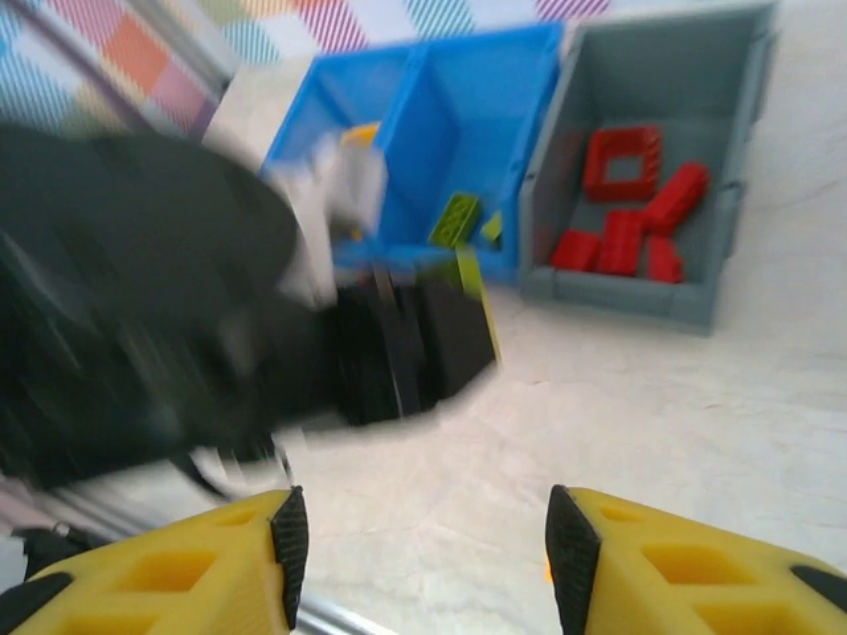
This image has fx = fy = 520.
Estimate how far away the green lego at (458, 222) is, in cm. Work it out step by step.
Actual size ≈ 3.7 cm
Opposite edges: (442, 214), (472, 230)
Size in the image = √((472 - 442)² + (230 - 214)²) = 34 px
Depth = focal length × actual size / size in the image = 520 × 3.7 / 34 = 56.6 cm
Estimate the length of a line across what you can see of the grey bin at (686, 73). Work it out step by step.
Actual size ≈ 15.1 cm
Opposite edges: (543, 128), (742, 169)
Size in the image = √((742 - 543)² + (169 - 128)²) = 203 px
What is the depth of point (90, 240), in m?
0.09
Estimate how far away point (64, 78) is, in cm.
74.3
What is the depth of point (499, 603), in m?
0.41
